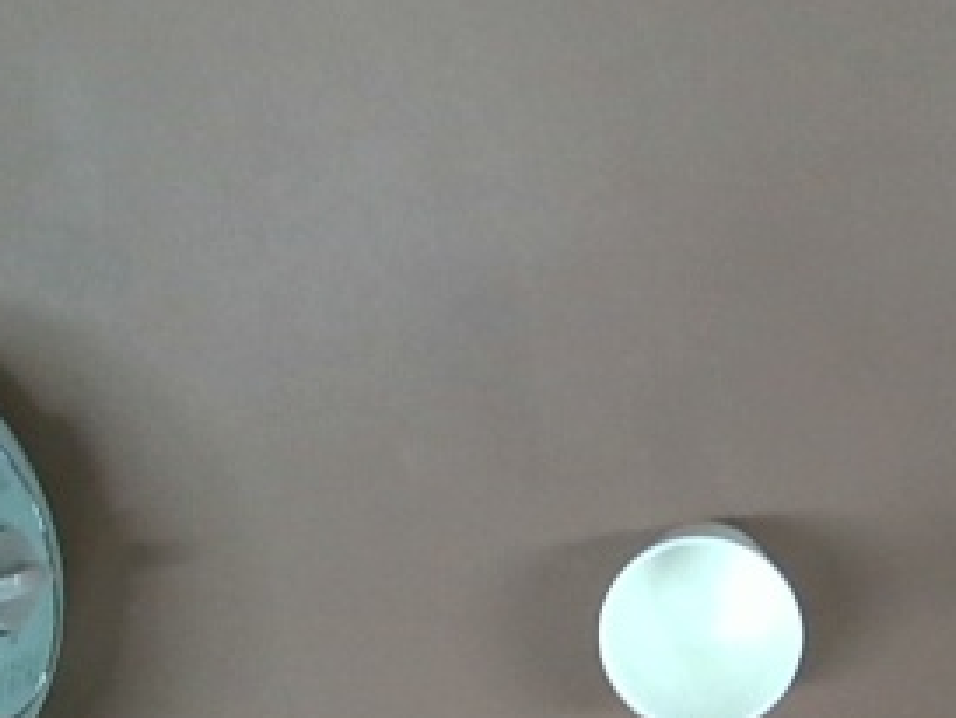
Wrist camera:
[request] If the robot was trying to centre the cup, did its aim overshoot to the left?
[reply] yes
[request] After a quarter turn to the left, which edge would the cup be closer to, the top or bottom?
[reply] top
